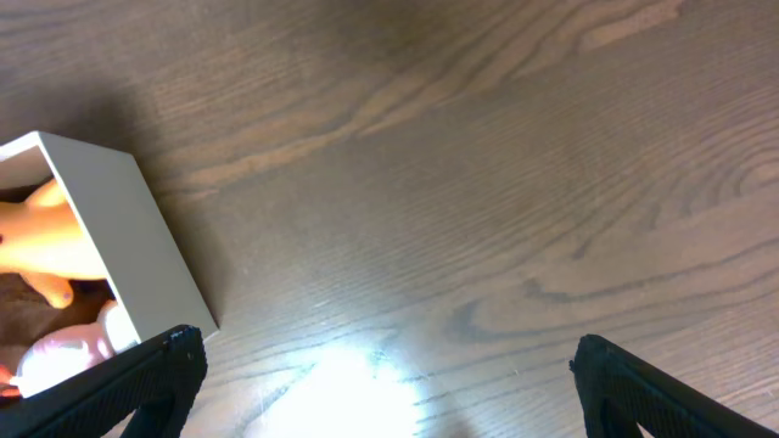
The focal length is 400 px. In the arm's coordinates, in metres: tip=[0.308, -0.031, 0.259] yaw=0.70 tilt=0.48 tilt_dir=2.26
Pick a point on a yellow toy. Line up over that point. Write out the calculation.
Yellow toy: at (46, 250)
Where the gripper would land: (385, 270)
Offset right in the image ~ -0.261 m
Offset up in the image ~ 0.018 m
Image right, in the arm's axes = (cos(yaw), sin(yaw)) = (cos(0.70), sin(0.70)) = (0.765, 0.644)
Image up, in the arm's axes = (-sin(yaw), cos(yaw)) = (-0.644, 0.765)
Move = offset right * image right + offset up * image up = -0.261 * (0.765, 0.644) + 0.018 * (-0.644, 0.765) = (-0.211, -0.154) m
Target = tip + move = (0.308, -0.031) + (-0.211, -0.154) = (0.097, -0.185) m
Distance to move = sqrt((-0.211)**2 + (-0.154)**2) = 0.261 m
Lined up before the move (within 0.02 m)? 0.261 >= 0.02, so no
